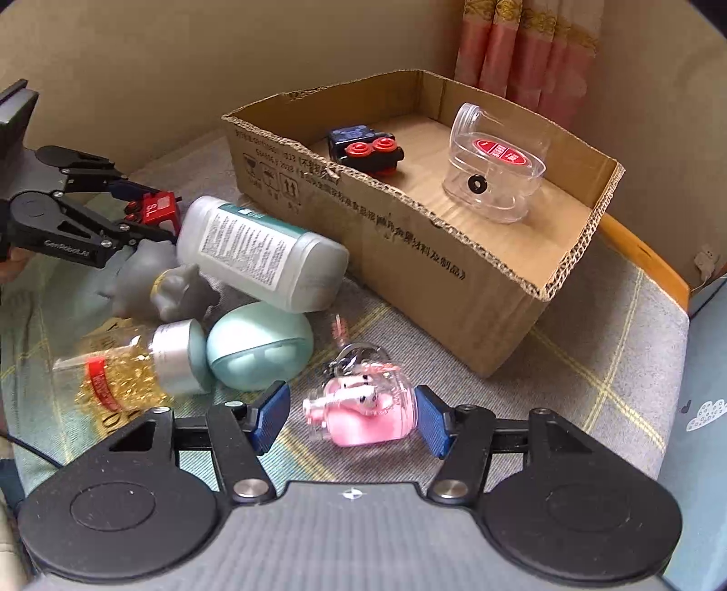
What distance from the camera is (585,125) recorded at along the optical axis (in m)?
0.856

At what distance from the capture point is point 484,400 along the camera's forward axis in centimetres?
17.4

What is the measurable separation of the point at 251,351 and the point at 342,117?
10.03 inches

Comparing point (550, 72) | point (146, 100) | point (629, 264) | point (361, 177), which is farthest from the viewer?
point (550, 72)

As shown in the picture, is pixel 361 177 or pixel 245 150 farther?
pixel 245 150

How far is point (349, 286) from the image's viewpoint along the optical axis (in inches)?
8.59

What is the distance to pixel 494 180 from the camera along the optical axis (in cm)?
21.6

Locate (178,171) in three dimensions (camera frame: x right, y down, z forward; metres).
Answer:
(-0.186, -0.150, 0.303)

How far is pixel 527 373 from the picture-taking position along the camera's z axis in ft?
0.600

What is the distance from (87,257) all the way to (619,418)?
14.24 inches

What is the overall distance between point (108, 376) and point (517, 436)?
0.175m

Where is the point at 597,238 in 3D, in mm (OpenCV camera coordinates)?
(235, -72, 259)

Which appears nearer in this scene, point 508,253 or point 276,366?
point 276,366

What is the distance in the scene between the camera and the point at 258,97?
38.7cm

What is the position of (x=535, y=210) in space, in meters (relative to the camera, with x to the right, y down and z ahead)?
(0.157, -0.088, 0.252)

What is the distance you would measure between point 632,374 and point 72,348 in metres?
0.410

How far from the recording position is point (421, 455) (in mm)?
158

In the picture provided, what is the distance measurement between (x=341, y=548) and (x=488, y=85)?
2.347 ft

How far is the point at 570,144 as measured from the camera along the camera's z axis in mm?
249

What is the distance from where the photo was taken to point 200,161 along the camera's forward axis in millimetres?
310

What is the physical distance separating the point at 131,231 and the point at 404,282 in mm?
198

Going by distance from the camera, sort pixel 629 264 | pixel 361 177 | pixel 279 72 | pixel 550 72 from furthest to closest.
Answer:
pixel 550 72
pixel 279 72
pixel 629 264
pixel 361 177

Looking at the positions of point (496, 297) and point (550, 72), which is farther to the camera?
point (550, 72)
